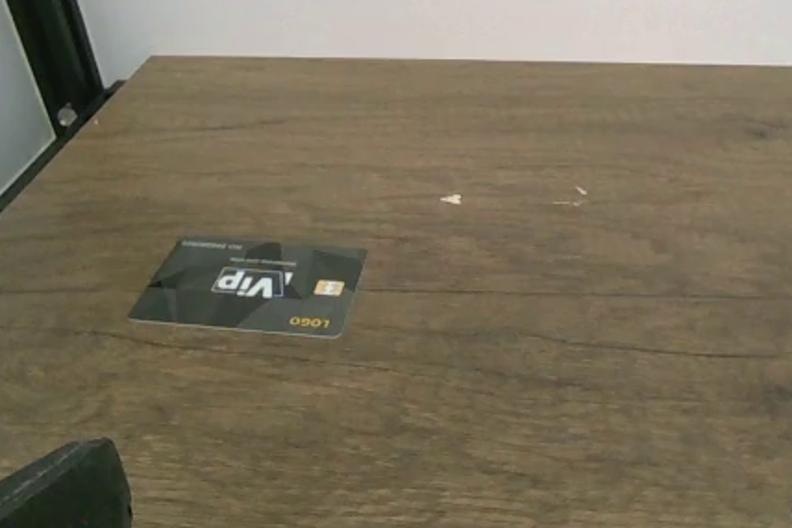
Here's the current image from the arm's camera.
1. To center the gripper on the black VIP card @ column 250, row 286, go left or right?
left
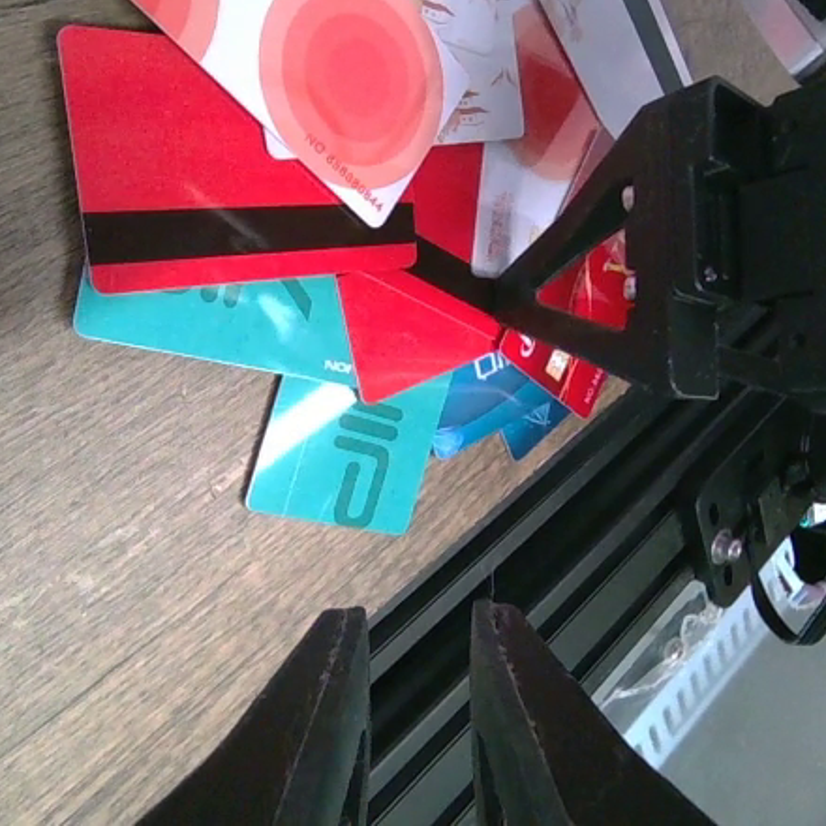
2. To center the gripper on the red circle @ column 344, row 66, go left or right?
left
